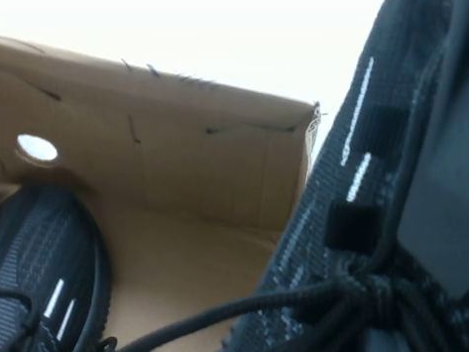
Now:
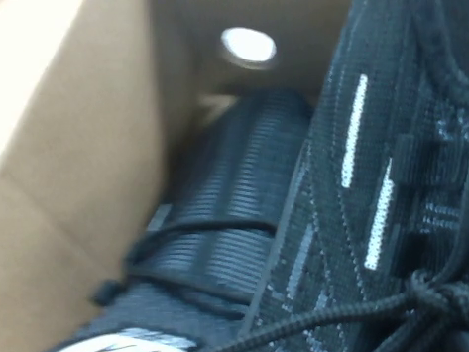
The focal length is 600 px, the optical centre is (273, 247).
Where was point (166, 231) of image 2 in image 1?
out of view
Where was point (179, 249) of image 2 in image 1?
out of view
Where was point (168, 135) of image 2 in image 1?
out of view
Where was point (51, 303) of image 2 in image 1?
out of view
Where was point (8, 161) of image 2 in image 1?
out of view
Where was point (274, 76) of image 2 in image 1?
[59, 174]
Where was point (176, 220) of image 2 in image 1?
out of view
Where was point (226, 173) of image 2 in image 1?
out of view
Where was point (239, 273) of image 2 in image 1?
out of view
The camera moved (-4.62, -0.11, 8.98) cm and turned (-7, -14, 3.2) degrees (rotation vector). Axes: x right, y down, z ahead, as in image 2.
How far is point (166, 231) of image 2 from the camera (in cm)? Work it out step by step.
Match in image 1: out of view, so can't triangulate
Depth by eye ≈ 24.7 cm
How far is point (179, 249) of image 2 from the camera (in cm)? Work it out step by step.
Match in image 1: out of view, so can't triangulate
Depth by eye ≈ 24.0 cm
